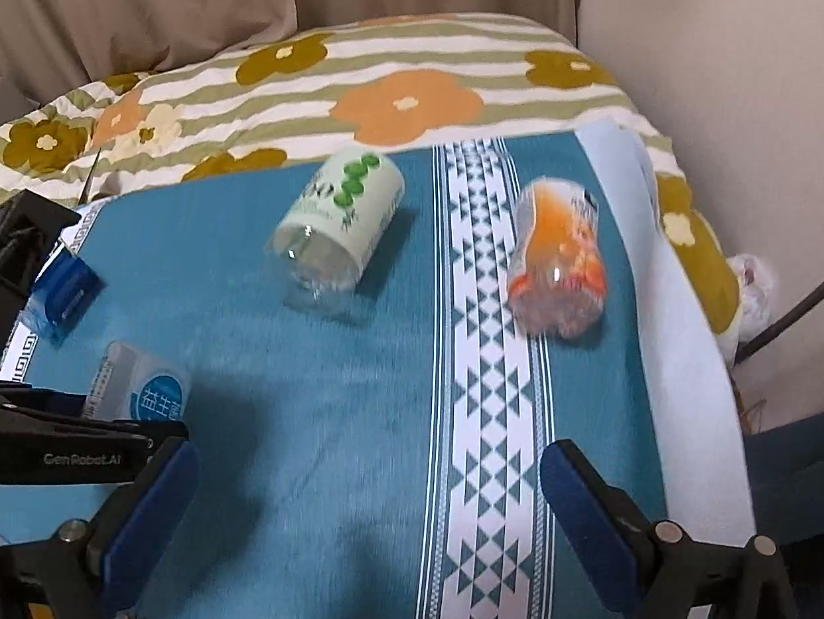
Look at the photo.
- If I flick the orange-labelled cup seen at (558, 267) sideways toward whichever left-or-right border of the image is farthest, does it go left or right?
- Left.
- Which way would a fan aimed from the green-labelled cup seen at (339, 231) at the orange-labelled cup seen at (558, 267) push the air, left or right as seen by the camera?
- Right.
